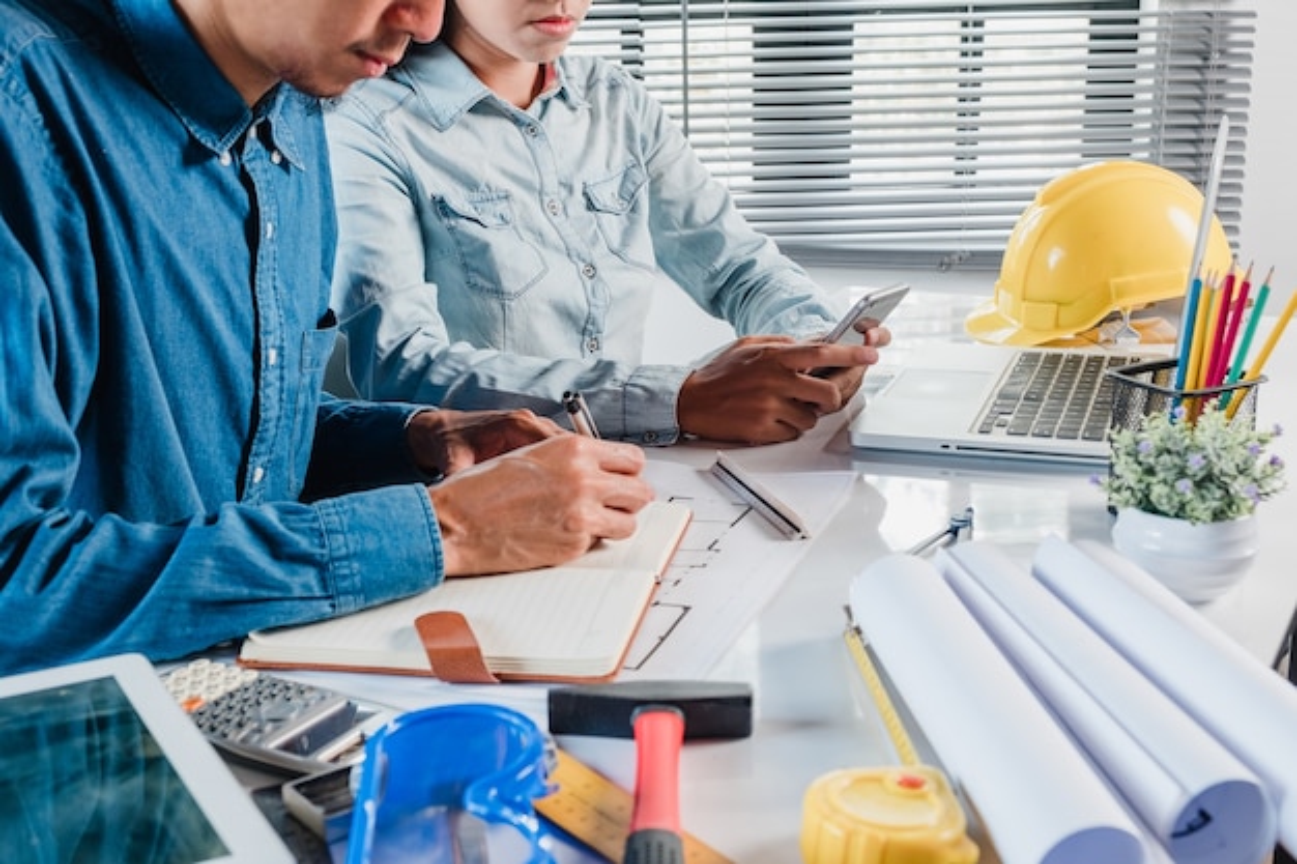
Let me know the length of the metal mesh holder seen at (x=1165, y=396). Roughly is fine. Roughly 10 centimeters.
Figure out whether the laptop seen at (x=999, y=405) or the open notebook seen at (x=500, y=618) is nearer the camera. The open notebook, by the look of it.
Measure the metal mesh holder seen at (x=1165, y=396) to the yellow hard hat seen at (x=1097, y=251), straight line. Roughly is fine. I'd say 47 centimeters.
